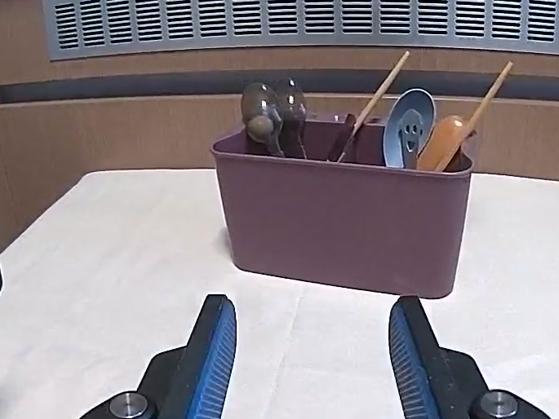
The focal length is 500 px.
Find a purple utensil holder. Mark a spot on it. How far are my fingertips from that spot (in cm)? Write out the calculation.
Where the fingertips would meet: at (314, 318), depth ~ 12.9 cm
Purple utensil holder: at (375, 228), depth ~ 34.3 cm
Forward = object depth - fingertip depth = 34.3 - 12.9 = 21.4 cm
Right of the fingertips ~ 4.4 cm
Down from the fingertips ~ -0.3 cm
Straight-line distance = sqrt(forward**2 + right**2 + down**2) = sqrt(21.4**2 + 4.4**2 + (-0.3)**2) = 21.8 cm
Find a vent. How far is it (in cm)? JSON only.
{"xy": [284, 7], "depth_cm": 48.6}
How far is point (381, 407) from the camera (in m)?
0.27
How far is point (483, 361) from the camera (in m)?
0.29
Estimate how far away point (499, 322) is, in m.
0.33
